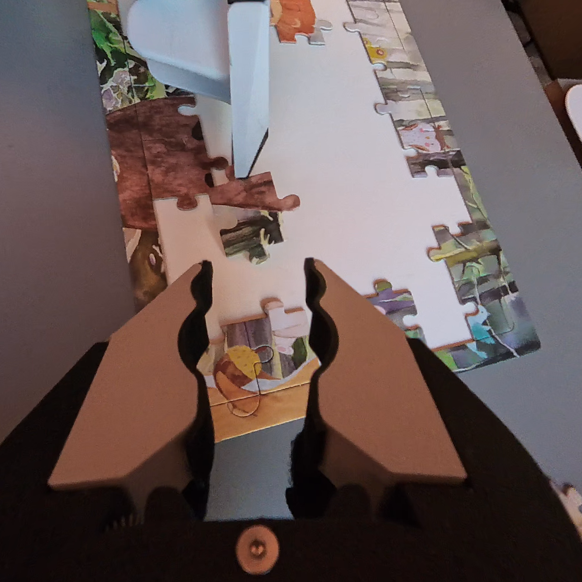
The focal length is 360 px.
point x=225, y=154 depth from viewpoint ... 19.6 cm
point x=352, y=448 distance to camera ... 6.8 cm
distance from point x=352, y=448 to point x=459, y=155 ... 23.8 cm
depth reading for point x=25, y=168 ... 16.1 cm
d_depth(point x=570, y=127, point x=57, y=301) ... 15.3 cm
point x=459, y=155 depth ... 25.0 cm
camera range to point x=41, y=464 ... 6.1 cm
